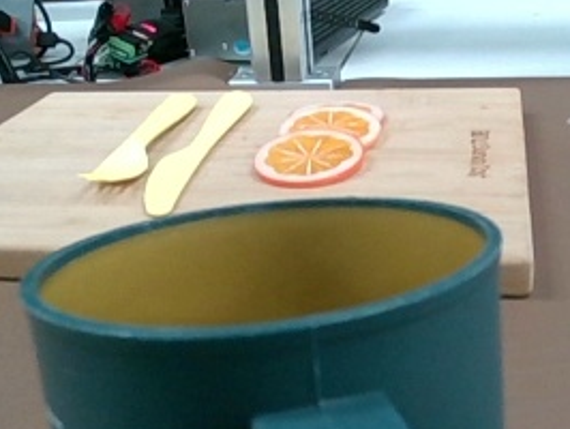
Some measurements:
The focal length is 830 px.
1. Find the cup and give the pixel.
(187, 410)
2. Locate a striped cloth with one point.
Not in the image
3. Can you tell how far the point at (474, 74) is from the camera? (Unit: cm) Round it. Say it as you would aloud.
Sixty-six centimetres
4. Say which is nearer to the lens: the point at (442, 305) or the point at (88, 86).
The point at (442, 305)
